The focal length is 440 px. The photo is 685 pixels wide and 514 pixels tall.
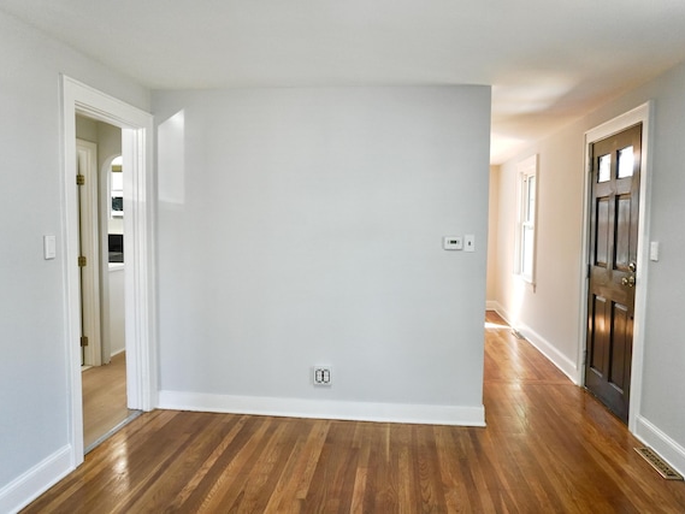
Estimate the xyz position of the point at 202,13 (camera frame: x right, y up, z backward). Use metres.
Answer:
(-0.64, 1.12, -2.04)

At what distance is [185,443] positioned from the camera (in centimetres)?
282

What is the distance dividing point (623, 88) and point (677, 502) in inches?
101

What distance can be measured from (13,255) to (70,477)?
49.5 inches

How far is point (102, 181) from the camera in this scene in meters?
4.25

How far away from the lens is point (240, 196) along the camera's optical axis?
10.5 feet

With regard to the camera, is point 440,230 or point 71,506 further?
point 440,230

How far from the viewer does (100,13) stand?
2.06m

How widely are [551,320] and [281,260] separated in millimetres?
3053

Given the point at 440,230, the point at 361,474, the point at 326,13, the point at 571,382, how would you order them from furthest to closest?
the point at 571,382 > the point at 440,230 > the point at 361,474 > the point at 326,13

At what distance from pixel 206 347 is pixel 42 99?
6.21ft

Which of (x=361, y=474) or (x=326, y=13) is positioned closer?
(x=326, y=13)

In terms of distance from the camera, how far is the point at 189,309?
131 inches

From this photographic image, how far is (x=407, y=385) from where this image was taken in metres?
3.16

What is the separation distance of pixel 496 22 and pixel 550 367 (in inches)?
134

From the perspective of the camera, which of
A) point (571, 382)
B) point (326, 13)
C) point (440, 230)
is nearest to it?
point (326, 13)

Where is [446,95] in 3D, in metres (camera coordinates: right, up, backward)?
(0.71, 1.11, -3.03)

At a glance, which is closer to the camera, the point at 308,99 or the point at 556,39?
the point at 556,39

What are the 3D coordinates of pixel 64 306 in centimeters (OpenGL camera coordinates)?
(-153, -27, -243)

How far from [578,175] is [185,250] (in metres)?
3.43

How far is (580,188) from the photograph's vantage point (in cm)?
389

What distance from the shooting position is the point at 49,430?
92.8 inches

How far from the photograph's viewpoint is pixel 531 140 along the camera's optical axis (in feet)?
16.7
